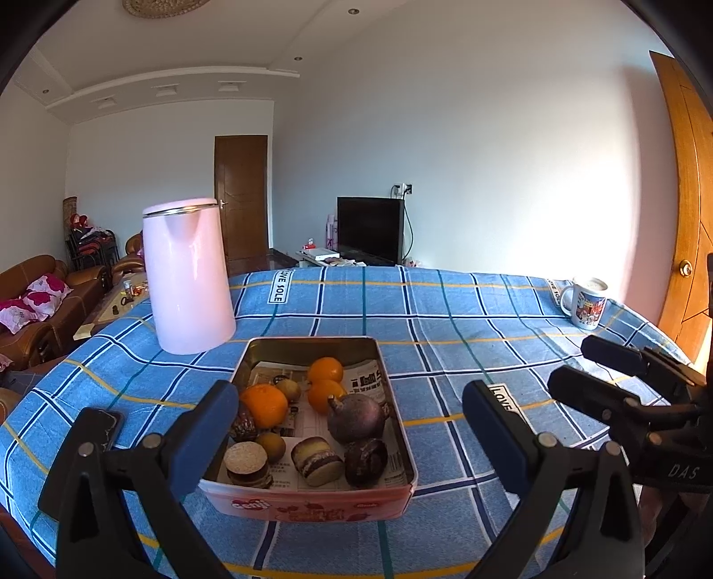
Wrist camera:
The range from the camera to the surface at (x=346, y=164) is 2.29m.
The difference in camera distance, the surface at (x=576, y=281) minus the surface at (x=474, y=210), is -0.93m.
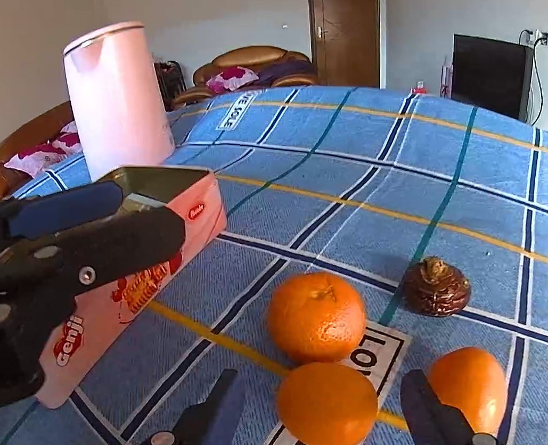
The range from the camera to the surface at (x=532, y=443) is 0.08m.
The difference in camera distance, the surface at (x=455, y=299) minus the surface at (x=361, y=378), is 0.04m.
